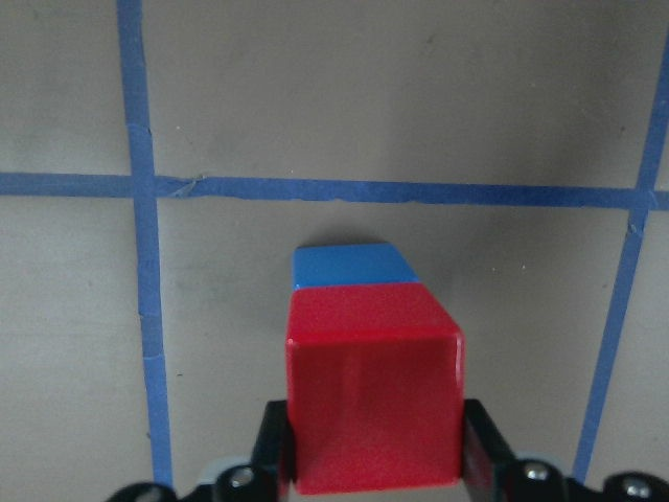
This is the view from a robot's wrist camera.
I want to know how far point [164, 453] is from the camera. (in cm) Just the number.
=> 25.5
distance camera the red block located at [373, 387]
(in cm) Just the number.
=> 13.2
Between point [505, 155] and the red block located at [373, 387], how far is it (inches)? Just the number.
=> 5.6
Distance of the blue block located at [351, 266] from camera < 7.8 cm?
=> no
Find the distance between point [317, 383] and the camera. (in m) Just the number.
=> 0.131
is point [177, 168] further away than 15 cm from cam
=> yes
